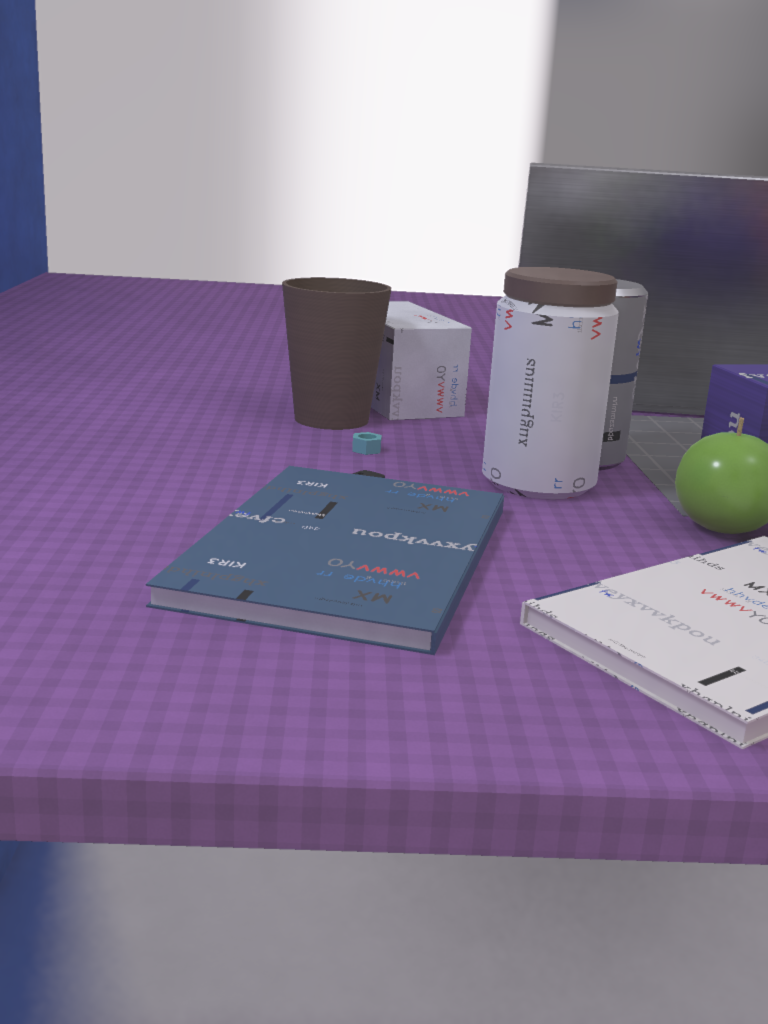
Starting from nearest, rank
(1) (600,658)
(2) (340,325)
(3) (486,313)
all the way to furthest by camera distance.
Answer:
(1) (600,658) → (2) (340,325) → (3) (486,313)

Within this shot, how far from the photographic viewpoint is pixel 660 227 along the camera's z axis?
31.73 inches

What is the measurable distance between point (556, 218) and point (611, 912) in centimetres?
96.4

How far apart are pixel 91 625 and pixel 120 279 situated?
1.069 m

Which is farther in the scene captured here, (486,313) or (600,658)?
(486,313)

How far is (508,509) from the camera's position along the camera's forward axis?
25.31 inches

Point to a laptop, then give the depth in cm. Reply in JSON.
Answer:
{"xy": [669, 253], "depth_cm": 81.6}

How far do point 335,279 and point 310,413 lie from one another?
0.110 meters

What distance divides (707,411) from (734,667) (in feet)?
0.979

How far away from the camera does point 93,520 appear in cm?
58.7

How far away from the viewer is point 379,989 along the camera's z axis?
125.3cm

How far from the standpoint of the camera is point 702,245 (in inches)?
31.93

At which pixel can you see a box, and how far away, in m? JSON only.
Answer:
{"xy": [421, 365], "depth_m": 0.817}

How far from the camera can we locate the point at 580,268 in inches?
32.56

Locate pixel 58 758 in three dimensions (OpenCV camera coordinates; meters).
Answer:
(-0.112, 0.085, 0.370)

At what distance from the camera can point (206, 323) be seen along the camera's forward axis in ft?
3.843

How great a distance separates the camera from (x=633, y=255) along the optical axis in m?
0.819

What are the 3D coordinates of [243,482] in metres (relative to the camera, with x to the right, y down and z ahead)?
(-0.087, -0.018, 0.663)

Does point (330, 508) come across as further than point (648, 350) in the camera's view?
No
